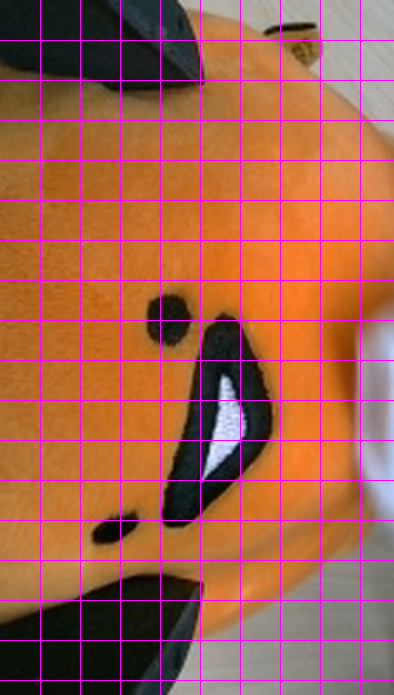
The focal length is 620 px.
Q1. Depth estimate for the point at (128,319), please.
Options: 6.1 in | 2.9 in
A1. 2.9 in

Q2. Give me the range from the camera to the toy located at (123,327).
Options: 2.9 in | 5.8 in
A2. 2.9 in

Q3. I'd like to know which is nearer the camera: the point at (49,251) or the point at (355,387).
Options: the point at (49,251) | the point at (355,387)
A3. the point at (49,251)

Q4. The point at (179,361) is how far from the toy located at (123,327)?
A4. 0.3 in.

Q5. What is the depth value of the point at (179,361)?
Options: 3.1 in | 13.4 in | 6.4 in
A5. 3.1 in

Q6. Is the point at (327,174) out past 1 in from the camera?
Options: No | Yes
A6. Yes

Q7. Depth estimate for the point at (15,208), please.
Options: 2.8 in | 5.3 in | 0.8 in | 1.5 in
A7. 2.8 in

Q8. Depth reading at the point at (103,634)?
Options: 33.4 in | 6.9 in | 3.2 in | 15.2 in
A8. 3.2 in

